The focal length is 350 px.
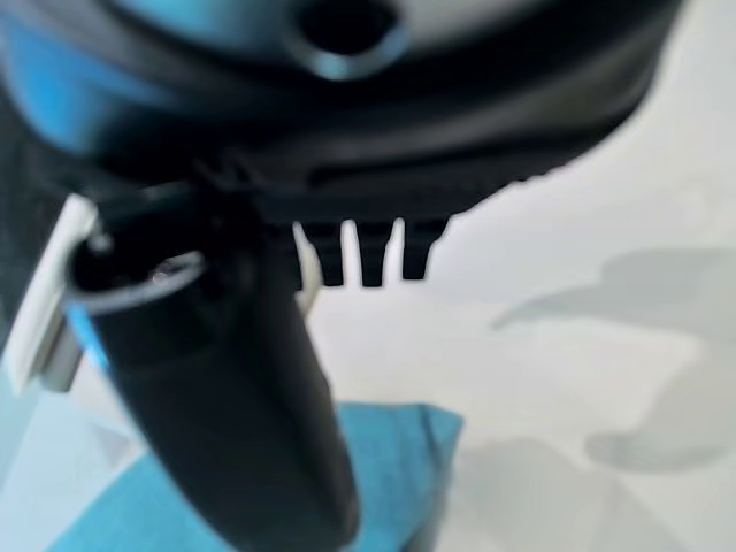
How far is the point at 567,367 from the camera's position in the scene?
281 millimetres

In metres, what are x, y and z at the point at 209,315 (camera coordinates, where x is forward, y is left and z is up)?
(0.062, 0.028, -0.005)

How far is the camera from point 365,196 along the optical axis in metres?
0.07

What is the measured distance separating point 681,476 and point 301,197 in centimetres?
28.5

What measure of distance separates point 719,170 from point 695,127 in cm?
4.5

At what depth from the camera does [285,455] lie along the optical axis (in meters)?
0.08

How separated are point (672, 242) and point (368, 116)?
11.86 inches

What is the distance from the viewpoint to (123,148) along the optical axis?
0.05 meters

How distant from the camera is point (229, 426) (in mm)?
73

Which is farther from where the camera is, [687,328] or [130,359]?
[687,328]

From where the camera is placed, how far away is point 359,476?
295 mm

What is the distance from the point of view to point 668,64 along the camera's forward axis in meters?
0.29

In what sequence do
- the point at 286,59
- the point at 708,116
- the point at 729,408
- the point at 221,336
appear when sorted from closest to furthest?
1. the point at 286,59
2. the point at 221,336
3. the point at 729,408
4. the point at 708,116

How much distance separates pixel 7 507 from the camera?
71.0 centimetres

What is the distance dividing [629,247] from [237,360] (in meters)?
0.31

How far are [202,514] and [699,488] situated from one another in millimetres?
274

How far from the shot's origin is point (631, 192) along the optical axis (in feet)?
0.94

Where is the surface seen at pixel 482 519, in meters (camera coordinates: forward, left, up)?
(0.293, -0.098, -0.195)

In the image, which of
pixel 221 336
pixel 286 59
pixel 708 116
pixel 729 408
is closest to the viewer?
pixel 286 59

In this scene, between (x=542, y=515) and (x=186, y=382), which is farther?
(x=542, y=515)

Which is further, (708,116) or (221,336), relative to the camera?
(708,116)

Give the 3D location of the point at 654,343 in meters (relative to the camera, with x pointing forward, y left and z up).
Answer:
(0.241, -0.201, -0.039)

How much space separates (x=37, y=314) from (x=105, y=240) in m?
0.66
